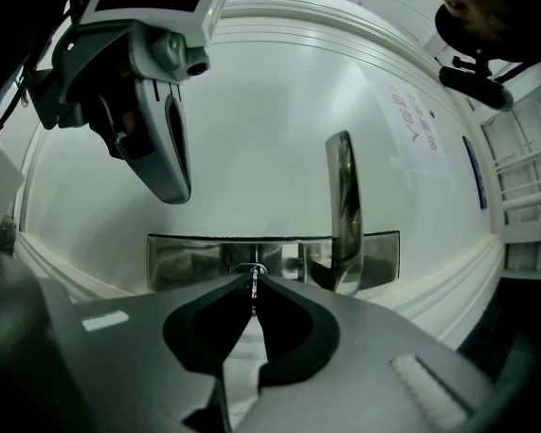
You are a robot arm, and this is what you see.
As for the door handle at [341, 191] and the brushed metal lock plate at [187, 259], the farther away is the brushed metal lock plate.
Looking through the camera, the spot at [227, 108] is about 16.8 centimeters away.
The estimated distance from the brushed metal lock plate at [187, 259] to the door handle at [341, 191] is 16.7 centimeters.
Looking at the spot at [225, 285] and the spot at [374, 91], the one further back is the spot at [374, 91].
From the lens, the spot at [320, 238] is about 16.2 centimeters away.
The spot at [251, 234] lies at roughly 15.8 centimeters from the camera.
